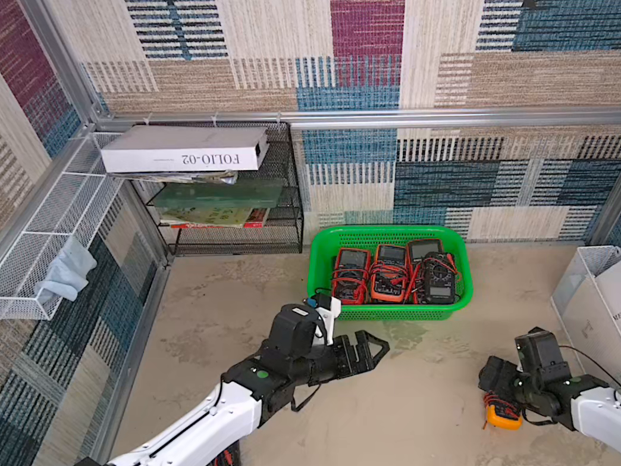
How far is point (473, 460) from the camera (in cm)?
87.3
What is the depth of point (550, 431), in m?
0.91
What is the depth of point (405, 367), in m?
1.02
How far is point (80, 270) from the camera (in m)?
0.73
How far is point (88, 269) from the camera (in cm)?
74.4
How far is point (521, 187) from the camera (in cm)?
113.6
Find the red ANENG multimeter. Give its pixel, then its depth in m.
(420, 249), 1.085 m
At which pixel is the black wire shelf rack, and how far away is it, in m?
(287, 227), 1.034 m
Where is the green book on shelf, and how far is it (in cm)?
(195, 203), 96.4 cm
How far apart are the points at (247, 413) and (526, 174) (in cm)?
89.0
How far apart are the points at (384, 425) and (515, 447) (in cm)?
26.0
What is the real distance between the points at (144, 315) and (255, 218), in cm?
41.9
